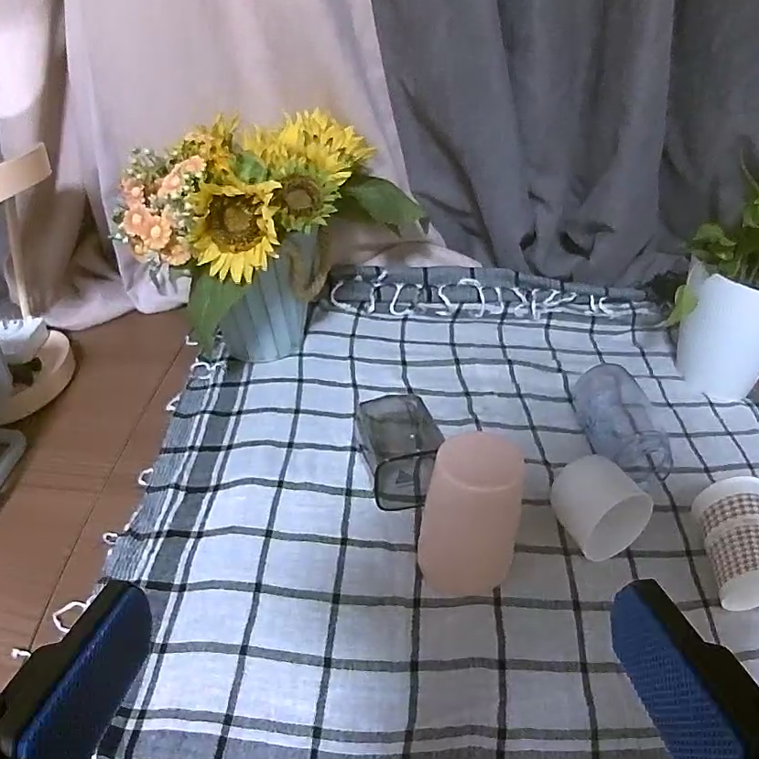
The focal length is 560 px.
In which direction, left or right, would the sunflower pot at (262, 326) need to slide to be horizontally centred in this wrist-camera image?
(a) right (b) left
a
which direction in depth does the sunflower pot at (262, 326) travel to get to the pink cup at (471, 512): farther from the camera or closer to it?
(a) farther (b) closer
b
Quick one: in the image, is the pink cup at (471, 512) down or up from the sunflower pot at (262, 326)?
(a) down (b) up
a
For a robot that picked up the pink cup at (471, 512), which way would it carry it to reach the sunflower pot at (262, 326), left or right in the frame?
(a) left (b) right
a
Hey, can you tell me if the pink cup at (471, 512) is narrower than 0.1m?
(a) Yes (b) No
a
